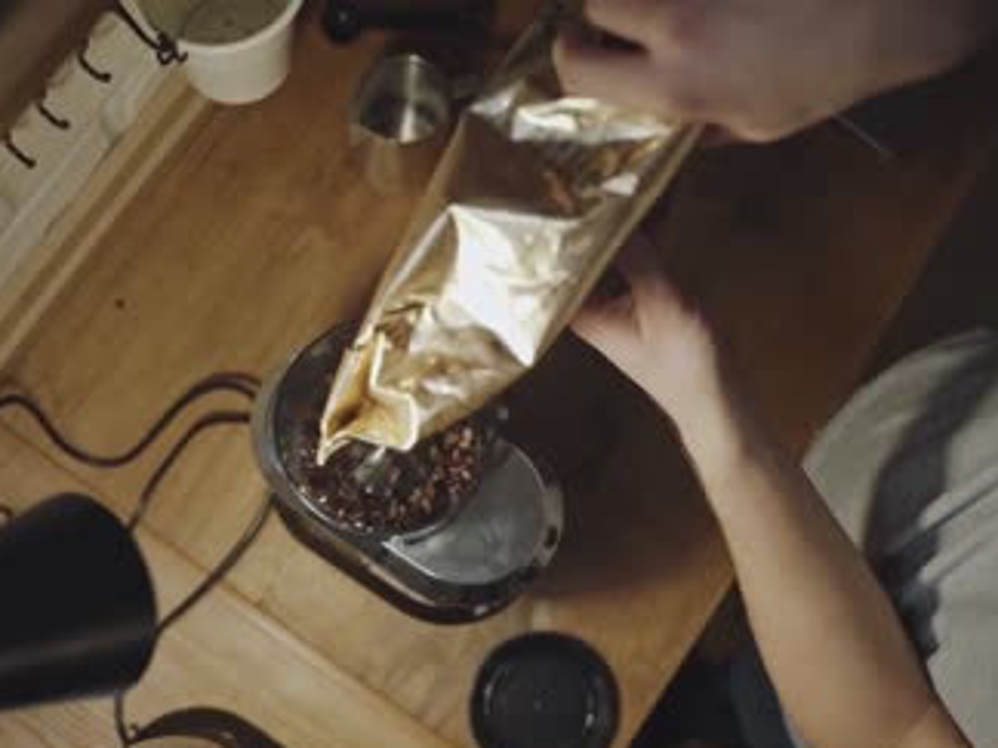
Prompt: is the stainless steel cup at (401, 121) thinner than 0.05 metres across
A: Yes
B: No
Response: B

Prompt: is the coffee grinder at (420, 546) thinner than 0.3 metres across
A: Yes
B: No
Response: A

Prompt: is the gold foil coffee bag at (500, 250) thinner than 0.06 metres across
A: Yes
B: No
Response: B

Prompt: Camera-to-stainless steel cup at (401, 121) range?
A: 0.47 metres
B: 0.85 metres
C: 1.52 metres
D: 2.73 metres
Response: C

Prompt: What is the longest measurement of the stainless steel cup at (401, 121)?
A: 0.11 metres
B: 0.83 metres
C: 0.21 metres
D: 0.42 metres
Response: A

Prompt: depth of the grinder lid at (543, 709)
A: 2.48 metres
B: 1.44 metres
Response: B

